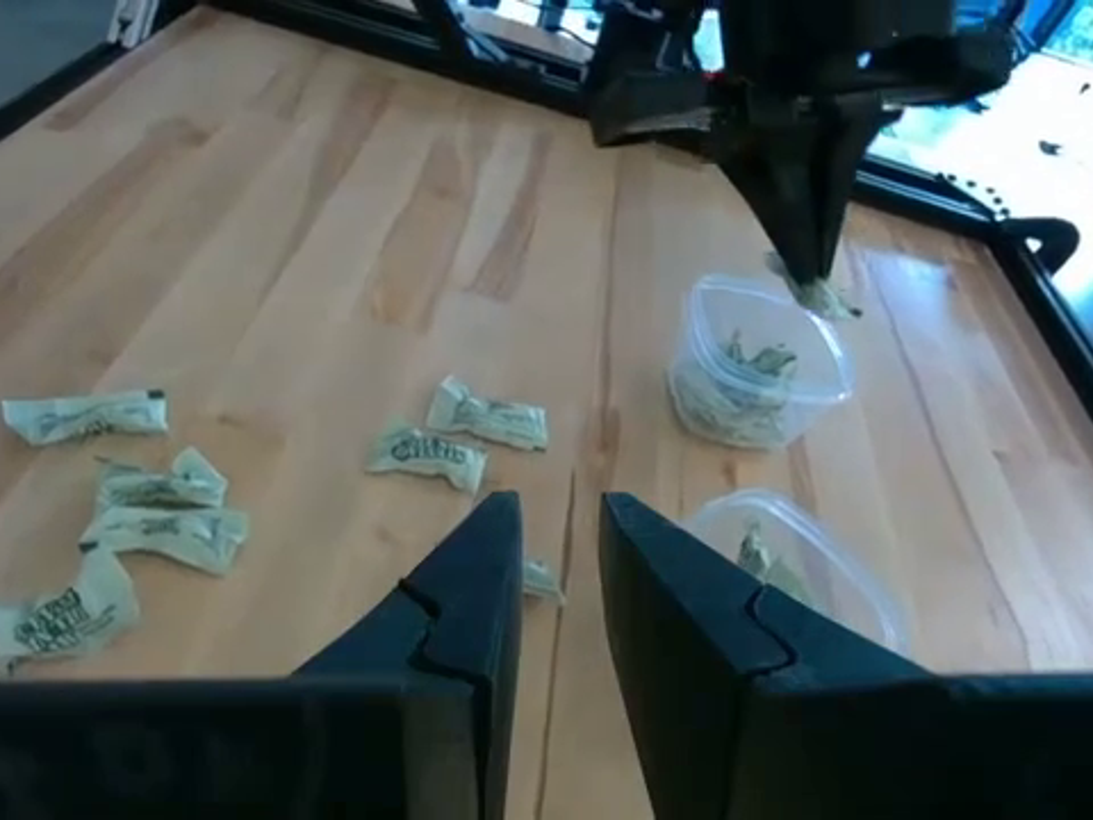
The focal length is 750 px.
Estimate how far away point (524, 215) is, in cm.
51.1
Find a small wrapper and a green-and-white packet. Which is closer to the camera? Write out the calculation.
Small wrapper: pixel (506, 422), depth ≈ 36.2 cm
Green-and-white packet: pixel (199, 536), depth ≈ 28.1 cm
Compare the depths: 28.1 < 36.2
Closer to the camera: green-and-white packet
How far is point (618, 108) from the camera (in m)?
0.308
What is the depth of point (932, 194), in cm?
66.8
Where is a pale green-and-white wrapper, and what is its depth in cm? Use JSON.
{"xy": [71, 622], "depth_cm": 24.9}
